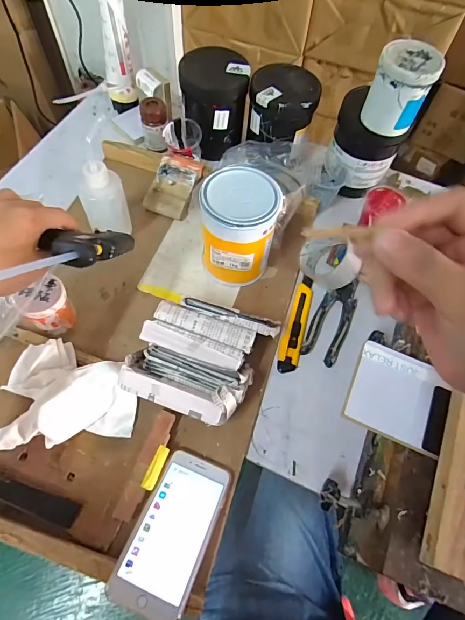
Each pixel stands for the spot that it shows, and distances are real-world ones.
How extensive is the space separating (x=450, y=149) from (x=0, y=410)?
1685 millimetres

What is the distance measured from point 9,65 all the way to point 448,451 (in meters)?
1.910

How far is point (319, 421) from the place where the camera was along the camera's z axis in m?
0.505

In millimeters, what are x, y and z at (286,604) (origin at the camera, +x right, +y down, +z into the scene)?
(66, 365, 457)

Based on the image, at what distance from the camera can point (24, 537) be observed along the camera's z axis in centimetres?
39.0

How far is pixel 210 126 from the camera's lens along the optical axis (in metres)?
0.638

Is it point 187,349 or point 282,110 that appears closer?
point 187,349

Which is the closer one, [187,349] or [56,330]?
[187,349]

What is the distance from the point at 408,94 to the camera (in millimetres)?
492

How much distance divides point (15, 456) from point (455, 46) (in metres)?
1.654

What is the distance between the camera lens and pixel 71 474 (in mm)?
438

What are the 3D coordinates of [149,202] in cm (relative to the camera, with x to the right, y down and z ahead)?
(-13.9, -18.0, 61.9)

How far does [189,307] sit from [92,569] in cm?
30.1

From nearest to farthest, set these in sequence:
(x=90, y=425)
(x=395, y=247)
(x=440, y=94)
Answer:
1. (x=395, y=247)
2. (x=90, y=425)
3. (x=440, y=94)

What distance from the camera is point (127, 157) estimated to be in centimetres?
67.0

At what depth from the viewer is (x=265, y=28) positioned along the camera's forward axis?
1033 millimetres

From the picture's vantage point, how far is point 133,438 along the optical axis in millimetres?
461

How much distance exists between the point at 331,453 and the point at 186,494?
0.196 m

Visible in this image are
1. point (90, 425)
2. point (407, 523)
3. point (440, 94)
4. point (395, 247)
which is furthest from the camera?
point (440, 94)

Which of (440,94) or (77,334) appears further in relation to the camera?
(440,94)

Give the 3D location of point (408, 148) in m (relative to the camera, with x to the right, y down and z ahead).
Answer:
(0.730, -0.670, 1.533)

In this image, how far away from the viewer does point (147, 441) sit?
0.454 meters

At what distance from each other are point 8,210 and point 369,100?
19.74 inches
